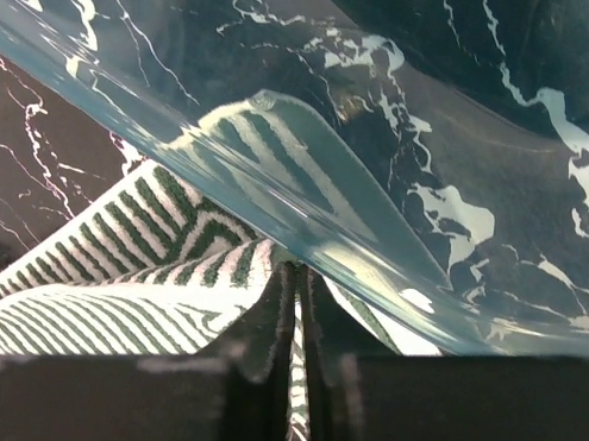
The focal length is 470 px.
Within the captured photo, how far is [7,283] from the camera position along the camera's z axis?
35.5 centimetres

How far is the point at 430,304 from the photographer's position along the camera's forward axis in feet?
0.738

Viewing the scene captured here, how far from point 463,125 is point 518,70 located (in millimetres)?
27

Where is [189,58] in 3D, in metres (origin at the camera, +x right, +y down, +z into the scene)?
(-0.046, -0.071, 0.203)

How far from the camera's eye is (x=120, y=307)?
0.906 feet

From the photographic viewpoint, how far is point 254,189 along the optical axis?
0.225 metres

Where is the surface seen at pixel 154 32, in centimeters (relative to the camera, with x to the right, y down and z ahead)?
(-6.1, -8.2, 20.3)

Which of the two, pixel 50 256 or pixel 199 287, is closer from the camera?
pixel 199 287

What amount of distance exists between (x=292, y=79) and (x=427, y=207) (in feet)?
0.261

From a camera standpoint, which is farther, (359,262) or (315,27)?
(359,262)

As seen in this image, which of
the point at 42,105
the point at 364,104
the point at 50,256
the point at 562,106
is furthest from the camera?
the point at 50,256

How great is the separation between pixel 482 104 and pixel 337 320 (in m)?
0.116

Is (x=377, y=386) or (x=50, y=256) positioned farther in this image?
(x=50, y=256)

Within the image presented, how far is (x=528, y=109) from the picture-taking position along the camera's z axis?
0.166 metres

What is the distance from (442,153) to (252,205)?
0.092 metres

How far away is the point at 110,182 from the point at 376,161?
0.498 ft

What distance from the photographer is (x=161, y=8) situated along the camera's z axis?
0.196 meters

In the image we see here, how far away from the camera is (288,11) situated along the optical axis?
178mm

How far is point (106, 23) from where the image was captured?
20.9 centimetres

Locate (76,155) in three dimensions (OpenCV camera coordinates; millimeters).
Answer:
(-121, -36, 260)

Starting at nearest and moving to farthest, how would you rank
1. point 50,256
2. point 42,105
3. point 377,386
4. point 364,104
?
1. point 377,386
2. point 364,104
3. point 42,105
4. point 50,256

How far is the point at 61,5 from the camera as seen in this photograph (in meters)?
0.211

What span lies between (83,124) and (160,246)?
7.9cm
